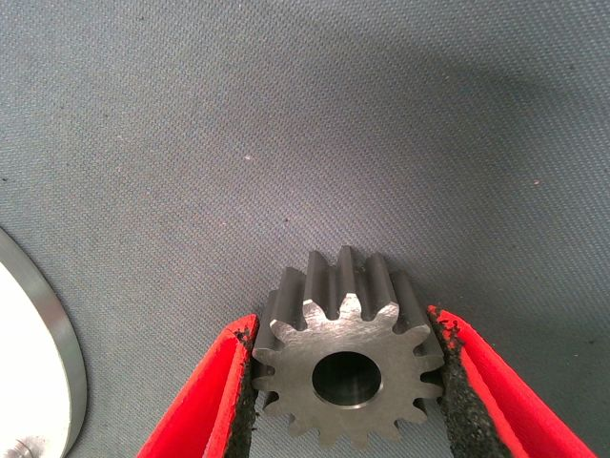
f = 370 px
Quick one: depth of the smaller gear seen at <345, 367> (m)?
0.086
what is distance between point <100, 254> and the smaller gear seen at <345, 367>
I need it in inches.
2.7
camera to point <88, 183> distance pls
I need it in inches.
3.5
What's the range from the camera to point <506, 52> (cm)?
7.5
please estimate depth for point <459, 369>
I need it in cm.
7.3
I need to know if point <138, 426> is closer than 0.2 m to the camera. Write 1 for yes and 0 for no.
1
